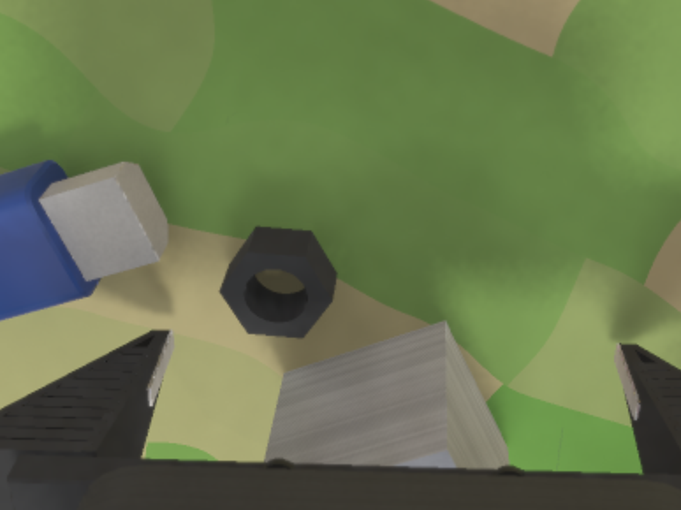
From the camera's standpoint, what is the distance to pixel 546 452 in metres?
0.21

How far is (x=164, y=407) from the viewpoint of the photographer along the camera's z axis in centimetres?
21.1

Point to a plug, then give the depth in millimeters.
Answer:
(16, 243), 171 millimeters

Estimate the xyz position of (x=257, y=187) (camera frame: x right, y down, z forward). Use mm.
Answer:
(-16, -13, 179)

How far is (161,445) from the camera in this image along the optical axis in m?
0.22

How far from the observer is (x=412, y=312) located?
0.19 meters

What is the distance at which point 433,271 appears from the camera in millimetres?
185

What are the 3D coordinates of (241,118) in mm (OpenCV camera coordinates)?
(-18, -25, 171)

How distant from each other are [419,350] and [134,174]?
0.216 feet

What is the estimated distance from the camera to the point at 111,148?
0.581ft

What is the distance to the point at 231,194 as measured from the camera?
180mm

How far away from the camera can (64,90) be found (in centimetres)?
17.2

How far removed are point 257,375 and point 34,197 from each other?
63 mm

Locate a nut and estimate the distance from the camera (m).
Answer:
(268,303), 0.187 m
